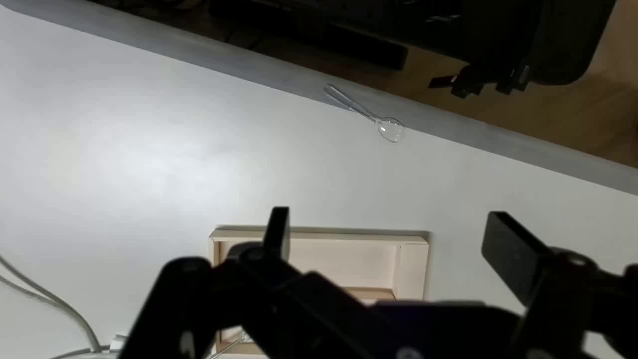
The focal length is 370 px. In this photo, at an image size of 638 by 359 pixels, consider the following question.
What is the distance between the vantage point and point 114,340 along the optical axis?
1.728ft

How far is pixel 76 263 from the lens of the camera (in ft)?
1.624

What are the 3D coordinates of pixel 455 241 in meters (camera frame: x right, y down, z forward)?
(0.188, 0.084, 0.510)

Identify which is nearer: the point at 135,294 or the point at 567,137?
the point at 135,294

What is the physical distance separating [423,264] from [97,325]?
18.44 inches

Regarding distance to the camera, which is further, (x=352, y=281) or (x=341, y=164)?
(x=352, y=281)

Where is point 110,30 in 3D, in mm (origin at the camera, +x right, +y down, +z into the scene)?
(-244, -175, 425)

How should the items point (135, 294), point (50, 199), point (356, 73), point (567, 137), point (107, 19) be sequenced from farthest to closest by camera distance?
point (567, 137), point (356, 73), point (135, 294), point (50, 199), point (107, 19)

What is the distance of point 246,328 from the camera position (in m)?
0.116

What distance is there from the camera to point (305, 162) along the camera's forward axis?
47.1 cm

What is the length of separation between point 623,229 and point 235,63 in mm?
576

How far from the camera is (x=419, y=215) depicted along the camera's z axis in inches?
19.57

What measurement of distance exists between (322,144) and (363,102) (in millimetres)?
74

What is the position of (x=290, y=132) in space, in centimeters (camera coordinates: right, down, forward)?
(-3.8, -6.2, 46.0)

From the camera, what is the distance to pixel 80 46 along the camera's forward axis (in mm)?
425

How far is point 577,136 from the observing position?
4.130 ft

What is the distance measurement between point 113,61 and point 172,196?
0.573 ft

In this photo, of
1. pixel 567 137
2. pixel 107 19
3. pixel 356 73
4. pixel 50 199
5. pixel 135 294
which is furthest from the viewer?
pixel 567 137

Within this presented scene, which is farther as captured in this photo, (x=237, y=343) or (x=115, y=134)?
(x=237, y=343)

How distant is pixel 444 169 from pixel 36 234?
54.3 centimetres

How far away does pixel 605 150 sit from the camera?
1.275 meters

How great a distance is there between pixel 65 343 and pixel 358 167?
19.23 inches

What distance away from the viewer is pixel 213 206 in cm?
48.2
